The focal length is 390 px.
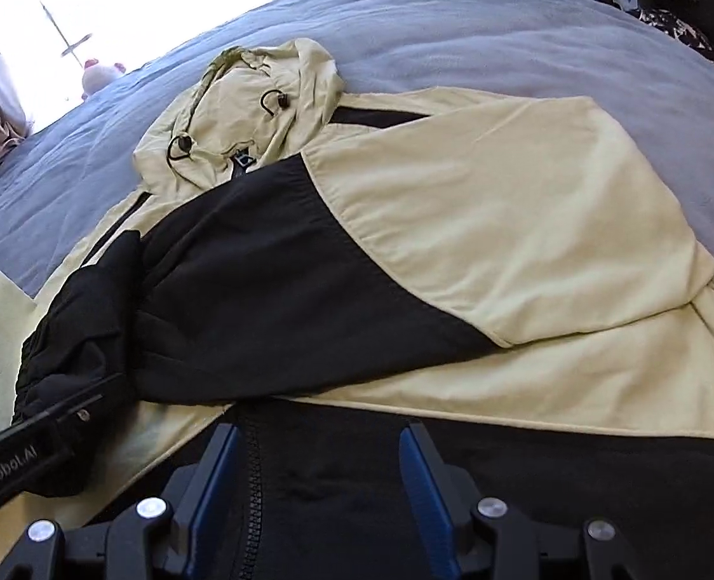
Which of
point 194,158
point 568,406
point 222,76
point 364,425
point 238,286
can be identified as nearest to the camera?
point 568,406

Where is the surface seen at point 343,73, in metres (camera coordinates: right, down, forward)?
(-0.009, -0.251, 0.400)

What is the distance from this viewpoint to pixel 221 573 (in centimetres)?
11.4

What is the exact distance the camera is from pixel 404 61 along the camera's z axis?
1.284ft

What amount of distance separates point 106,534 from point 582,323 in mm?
191

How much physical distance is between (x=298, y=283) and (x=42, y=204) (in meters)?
0.569

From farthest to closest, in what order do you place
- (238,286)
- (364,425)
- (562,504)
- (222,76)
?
(222,76) > (238,286) > (364,425) > (562,504)

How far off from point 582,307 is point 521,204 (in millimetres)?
81

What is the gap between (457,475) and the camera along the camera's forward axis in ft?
0.282

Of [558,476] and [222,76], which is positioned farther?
[222,76]

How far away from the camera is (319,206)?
0.249 metres

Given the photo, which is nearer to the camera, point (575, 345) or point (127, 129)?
point (575, 345)

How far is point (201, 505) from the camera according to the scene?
2.80 inches

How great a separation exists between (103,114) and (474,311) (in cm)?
85.9

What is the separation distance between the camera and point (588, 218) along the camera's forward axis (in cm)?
19.5

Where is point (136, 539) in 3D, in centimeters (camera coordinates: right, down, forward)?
(-4.2, 4.8, 5.5)

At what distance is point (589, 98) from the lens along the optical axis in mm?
271

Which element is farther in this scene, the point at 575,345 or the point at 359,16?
the point at 359,16

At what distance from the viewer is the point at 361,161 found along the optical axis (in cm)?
27.4

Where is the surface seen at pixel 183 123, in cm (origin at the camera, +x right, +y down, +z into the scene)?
(-19.4, -19.8, 38.8)

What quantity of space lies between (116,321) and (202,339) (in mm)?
61

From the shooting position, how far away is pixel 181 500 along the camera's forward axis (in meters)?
0.072

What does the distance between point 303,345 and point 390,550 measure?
4.24 inches
